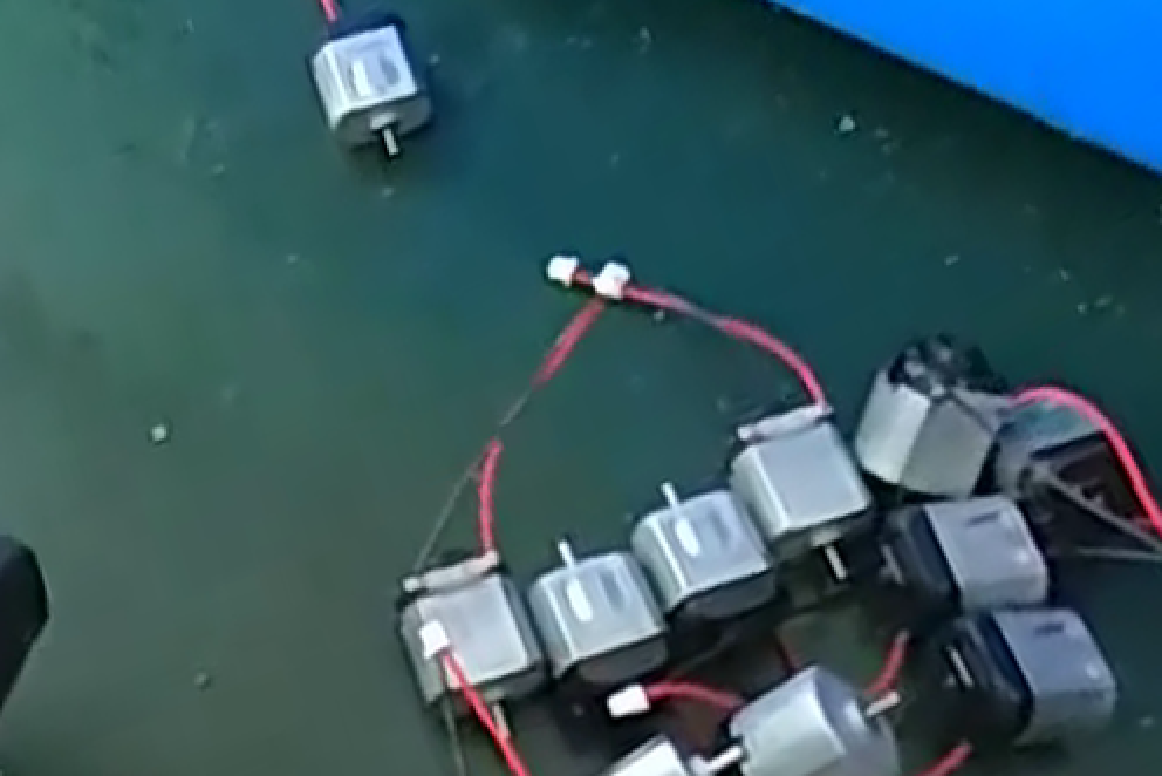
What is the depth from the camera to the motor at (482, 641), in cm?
27.7
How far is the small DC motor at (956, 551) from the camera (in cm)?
27.9
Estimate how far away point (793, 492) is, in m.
0.283
